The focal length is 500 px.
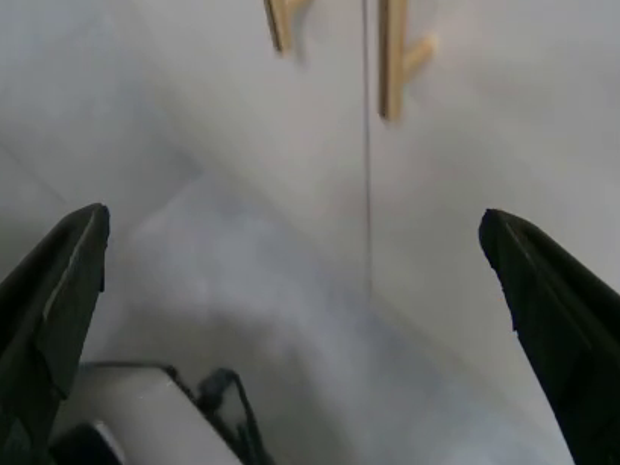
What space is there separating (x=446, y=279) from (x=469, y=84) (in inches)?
8.73

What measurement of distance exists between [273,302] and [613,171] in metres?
0.66

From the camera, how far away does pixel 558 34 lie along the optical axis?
0.638 ft

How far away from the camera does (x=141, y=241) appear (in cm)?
92.1

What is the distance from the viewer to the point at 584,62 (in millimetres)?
196

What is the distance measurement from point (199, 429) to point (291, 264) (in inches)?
14.50

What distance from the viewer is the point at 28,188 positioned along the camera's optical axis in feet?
2.25

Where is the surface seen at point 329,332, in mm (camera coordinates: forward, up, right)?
(802, -161, 29)

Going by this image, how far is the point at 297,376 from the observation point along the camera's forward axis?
779 millimetres

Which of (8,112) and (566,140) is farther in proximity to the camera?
(8,112)

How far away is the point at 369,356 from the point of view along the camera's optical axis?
77.8cm

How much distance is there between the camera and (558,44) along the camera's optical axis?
0.649 ft

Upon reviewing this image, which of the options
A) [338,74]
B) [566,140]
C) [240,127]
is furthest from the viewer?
[240,127]

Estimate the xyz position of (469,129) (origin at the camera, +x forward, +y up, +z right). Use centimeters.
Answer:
(27.0, 5.4, 8.3)

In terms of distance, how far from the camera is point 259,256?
875 millimetres

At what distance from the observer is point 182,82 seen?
0.57m

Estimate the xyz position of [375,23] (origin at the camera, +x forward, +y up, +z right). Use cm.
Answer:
(26.2, 10.8, 3.3)

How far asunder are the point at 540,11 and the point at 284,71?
20.7 cm

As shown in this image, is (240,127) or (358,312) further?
(358,312)

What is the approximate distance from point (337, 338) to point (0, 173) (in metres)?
0.55

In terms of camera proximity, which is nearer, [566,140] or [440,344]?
[566,140]

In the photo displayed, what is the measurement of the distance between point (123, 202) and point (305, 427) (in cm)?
48.0

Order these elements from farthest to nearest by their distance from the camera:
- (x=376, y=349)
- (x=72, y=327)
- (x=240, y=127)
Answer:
(x=376, y=349) → (x=240, y=127) → (x=72, y=327)
